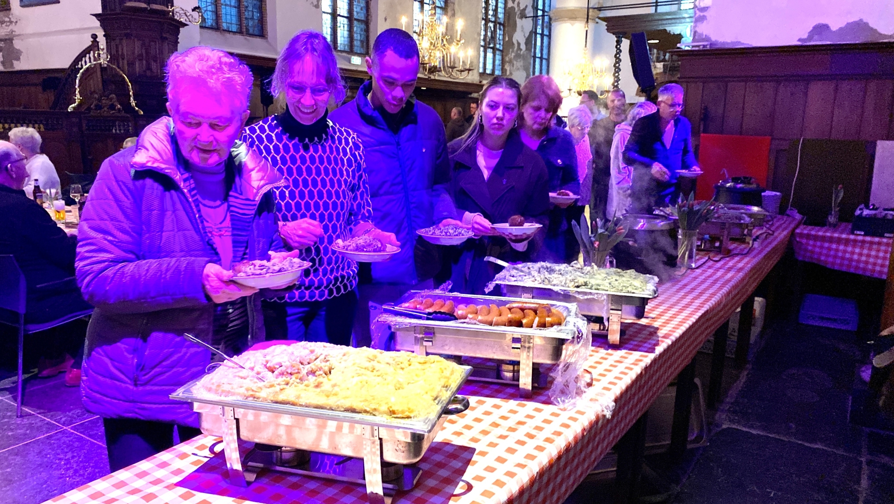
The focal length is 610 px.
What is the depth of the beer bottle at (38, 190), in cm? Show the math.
Edge pixels: (37, 178), (39, 205)
True span ~ 21.8 cm
Apparent span = sqrt((39 - 37)**2 + (205 - 178)**2) = 27 px
Depth = focal length * true span / apparent span = 610 * 21.8 / 27 = 492.5 cm
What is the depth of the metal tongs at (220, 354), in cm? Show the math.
Edge pixels: (183, 333), (264, 380)
True span ~ 19.7 cm
Apparent span = sqrt((264 - 183)**2 + (380 - 333)**2) = 94 px
Depth = focal length * true span / apparent span = 610 * 19.7 / 94 = 127.8 cm
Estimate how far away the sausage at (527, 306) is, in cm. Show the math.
Edge pixels: (506, 304), (549, 307)
True span ~ 12.7 cm
Apparent span = sqrt((549 - 506)**2 + (307 - 304)**2) = 43 px
Depth = focal length * true span / apparent span = 610 * 12.7 / 43 = 180.2 cm
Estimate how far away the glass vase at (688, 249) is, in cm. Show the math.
Edge pixels: (685, 229), (682, 273)
True span ~ 24.2 cm
Apparent span = sqrt((685 - 682)**2 + (273 - 229)**2) = 44 px
Depth = focal length * true span / apparent span = 610 * 24.2 / 44 = 335.5 cm
